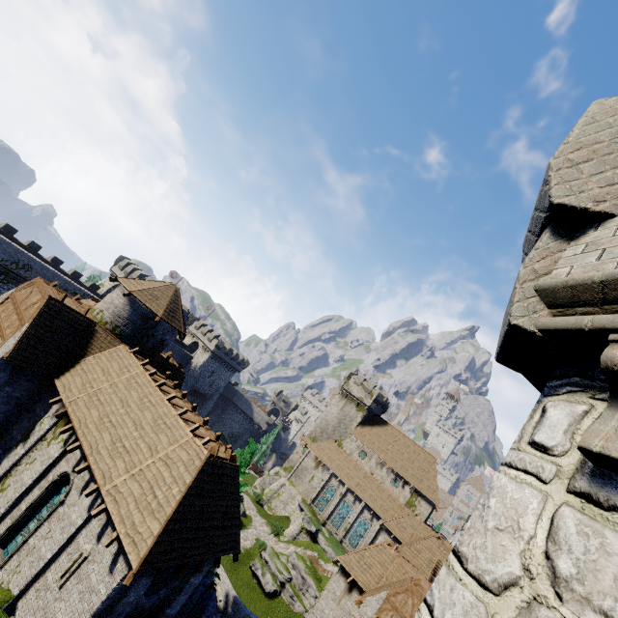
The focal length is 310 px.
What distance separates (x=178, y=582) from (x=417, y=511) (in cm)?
3920

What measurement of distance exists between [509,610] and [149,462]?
49.7ft

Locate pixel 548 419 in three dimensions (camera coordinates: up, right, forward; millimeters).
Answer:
(-899, 1952, 2514)

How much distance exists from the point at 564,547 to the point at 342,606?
104 feet

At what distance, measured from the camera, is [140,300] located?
2055 centimetres

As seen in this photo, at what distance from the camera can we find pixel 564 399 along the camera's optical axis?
253 centimetres

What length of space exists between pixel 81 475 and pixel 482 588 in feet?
56.8

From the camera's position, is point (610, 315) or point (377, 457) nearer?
point (610, 315)

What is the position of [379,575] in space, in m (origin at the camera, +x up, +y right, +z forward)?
(-21.62, 5.75, 25.02)

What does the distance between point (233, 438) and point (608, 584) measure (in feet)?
251

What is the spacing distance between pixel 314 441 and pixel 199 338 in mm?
30538

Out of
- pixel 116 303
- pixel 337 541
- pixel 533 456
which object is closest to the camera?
pixel 533 456

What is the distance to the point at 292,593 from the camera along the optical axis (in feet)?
94.7

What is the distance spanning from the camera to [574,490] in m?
2.05

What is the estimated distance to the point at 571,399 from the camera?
97.9 inches

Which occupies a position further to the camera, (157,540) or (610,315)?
(157,540)

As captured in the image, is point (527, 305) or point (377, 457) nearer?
point (527, 305)

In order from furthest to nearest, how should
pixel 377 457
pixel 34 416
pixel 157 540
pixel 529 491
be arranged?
pixel 377 457
pixel 34 416
pixel 157 540
pixel 529 491

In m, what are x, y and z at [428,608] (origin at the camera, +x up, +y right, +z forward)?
(-2.21, 0.88, 2.28)

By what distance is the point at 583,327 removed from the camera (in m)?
2.38

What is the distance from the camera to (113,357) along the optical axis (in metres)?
18.9

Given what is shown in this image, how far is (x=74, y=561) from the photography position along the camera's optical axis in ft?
38.7

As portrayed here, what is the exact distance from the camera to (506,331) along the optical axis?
2982 mm
